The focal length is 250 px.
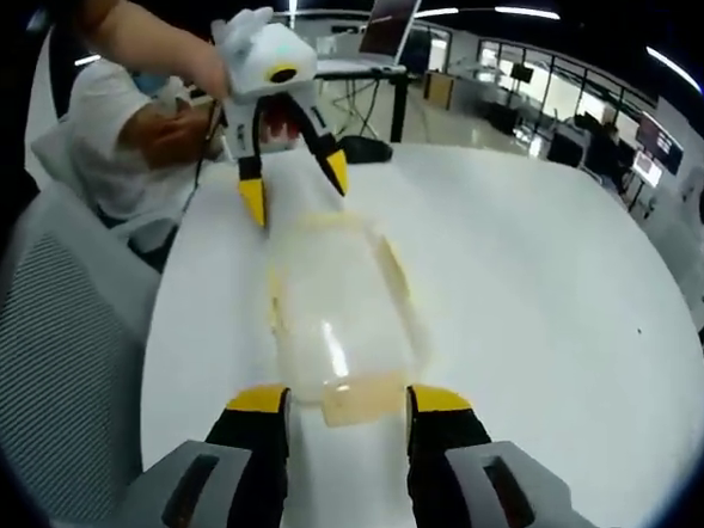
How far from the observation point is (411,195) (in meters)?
0.324

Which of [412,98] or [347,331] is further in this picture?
[412,98]

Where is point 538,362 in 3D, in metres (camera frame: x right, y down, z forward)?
(0.169, 0.087, 0.170)

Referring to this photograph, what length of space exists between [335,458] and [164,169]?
0.712m

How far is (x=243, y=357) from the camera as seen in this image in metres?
0.170

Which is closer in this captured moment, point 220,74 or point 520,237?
point 220,74

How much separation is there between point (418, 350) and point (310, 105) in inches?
9.72

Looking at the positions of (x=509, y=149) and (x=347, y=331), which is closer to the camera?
(x=347, y=331)

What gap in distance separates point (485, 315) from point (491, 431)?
0.340 feet

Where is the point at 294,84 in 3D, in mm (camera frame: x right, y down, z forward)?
(-51, -166, 186)

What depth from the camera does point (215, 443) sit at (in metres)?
0.058

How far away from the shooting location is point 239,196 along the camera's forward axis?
31.1 cm

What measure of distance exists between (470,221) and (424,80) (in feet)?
16.586

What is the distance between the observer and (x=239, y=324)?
18.9 cm

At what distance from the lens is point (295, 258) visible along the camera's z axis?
0.785ft

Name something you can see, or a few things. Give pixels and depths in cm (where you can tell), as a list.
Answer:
- dark mouse (365, 151): 37.3 cm
- grey mesh chair (60, 343)
- laptop (393, 22)
- clear plastic food container (331, 317)

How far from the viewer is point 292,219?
27.8 cm

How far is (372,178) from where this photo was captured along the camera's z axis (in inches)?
13.71
